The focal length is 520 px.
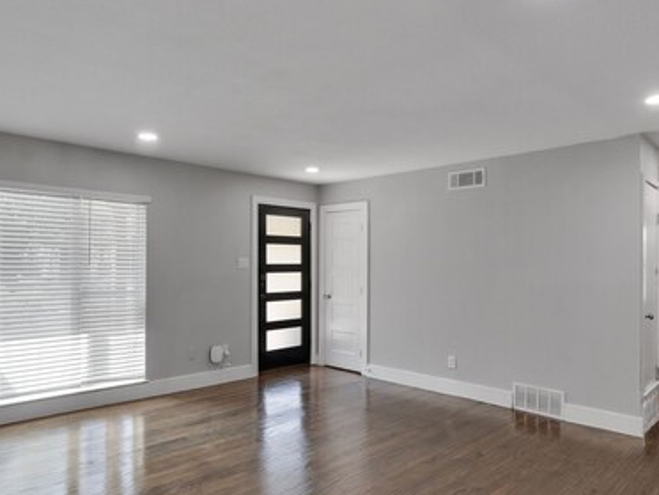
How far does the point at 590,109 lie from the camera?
387 centimetres

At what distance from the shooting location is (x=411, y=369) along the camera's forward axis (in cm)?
610

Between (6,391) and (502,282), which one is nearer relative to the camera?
(6,391)

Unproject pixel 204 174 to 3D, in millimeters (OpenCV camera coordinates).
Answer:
(-1452, -834, 5842)

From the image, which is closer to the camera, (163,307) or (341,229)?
(163,307)

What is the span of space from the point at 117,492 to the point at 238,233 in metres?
3.56

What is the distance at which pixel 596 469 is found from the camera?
12.3ft

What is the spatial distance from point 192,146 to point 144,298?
1.68 meters

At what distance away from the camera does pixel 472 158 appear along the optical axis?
18.3ft

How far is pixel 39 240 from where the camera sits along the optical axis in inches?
176

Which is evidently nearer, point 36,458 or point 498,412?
point 36,458

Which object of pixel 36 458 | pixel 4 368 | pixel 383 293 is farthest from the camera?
pixel 383 293

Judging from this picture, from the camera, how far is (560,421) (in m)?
4.88

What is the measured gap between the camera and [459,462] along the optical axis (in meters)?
3.79

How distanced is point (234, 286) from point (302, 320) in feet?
4.36

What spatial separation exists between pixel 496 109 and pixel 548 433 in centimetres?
269

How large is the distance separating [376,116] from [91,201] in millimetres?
2873

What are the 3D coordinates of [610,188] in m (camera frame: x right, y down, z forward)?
(2.39, -0.50, 4.77)

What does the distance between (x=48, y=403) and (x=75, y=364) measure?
0.41 m

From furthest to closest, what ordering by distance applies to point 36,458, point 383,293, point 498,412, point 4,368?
point 383,293, point 498,412, point 4,368, point 36,458

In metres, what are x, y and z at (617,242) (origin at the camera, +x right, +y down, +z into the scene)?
(2.43, -0.04, 4.72)

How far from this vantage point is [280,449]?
3.87 meters

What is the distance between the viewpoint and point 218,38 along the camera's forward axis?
2.52 meters
